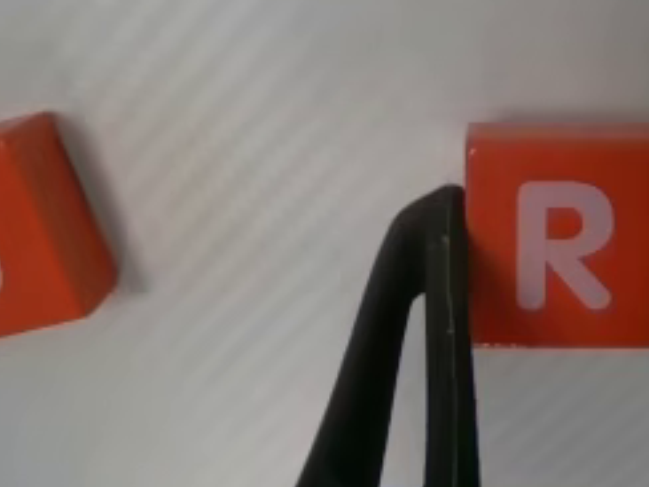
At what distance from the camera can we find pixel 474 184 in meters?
0.12

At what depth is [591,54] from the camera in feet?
0.42

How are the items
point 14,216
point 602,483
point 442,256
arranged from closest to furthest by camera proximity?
point 442,256, point 14,216, point 602,483

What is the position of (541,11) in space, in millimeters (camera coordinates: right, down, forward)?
(33, -35, 126)

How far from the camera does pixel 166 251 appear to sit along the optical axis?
147 millimetres

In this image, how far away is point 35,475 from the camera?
0.542ft

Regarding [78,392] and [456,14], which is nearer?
[456,14]

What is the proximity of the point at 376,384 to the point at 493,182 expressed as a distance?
0.118 feet

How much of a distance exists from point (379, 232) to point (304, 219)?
0.01 meters

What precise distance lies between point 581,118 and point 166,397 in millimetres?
85

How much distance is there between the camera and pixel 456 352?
96mm

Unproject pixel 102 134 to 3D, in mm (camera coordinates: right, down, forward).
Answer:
(-33, -17, 141)

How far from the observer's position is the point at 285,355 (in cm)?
15.1

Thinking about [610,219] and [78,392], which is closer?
[610,219]

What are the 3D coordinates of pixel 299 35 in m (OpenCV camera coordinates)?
(-0.003, -0.031, 0.132)

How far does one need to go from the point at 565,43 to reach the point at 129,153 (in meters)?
0.07

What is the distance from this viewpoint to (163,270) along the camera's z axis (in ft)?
0.49

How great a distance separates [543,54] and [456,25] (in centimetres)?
1.4

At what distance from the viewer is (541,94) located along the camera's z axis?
0.13 meters

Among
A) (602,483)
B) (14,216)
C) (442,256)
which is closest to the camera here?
(442,256)

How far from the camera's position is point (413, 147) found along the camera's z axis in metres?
0.14

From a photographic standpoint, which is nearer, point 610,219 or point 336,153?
point 610,219

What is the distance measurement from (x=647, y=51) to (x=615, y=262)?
0.04m
